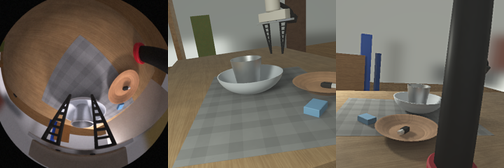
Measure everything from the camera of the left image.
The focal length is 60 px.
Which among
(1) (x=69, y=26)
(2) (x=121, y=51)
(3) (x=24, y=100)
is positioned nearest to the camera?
(1) (x=69, y=26)

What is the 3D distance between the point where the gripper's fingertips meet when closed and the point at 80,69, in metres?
0.09

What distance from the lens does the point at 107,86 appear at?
203 millimetres

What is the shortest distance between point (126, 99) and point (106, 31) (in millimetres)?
293

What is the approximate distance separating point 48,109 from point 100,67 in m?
0.36

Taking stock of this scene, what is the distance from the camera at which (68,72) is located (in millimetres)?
176

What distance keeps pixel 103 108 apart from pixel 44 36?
1.150 ft

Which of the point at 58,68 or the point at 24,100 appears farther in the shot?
the point at 24,100

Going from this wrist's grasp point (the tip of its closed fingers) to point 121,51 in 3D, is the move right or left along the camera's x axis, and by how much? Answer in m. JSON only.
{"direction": "right", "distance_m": 0.132}

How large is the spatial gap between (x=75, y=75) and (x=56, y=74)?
0.215 ft

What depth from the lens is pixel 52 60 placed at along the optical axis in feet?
0.51

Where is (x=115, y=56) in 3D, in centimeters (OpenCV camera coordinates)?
(10.2, -8.9, 15.0)

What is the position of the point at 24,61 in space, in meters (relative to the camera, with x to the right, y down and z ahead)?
(-0.264, -0.098, 0.140)

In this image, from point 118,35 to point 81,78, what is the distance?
0.20 metres

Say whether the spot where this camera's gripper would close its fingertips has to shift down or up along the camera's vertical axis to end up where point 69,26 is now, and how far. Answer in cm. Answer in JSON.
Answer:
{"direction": "up", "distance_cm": 19.3}

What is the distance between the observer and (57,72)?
176 millimetres

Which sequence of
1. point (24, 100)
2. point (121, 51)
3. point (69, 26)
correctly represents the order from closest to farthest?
point (69, 26) < point (121, 51) < point (24, 100)

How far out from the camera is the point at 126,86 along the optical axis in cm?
19.5

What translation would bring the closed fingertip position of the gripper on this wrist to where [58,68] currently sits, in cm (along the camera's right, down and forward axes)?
(-7.5, -7.4, 4.9)

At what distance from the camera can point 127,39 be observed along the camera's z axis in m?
0.11

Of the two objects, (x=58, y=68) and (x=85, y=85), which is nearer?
(x=58, y=68)

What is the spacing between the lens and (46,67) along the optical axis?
0.16 metres

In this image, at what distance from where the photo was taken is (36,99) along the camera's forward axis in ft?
0.81

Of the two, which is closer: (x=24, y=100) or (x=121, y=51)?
(x=121, y=51)

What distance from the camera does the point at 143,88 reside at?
21.9 cm

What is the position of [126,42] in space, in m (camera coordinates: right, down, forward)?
(0.145, -0.144, 0.119)

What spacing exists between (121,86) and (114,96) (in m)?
0.05
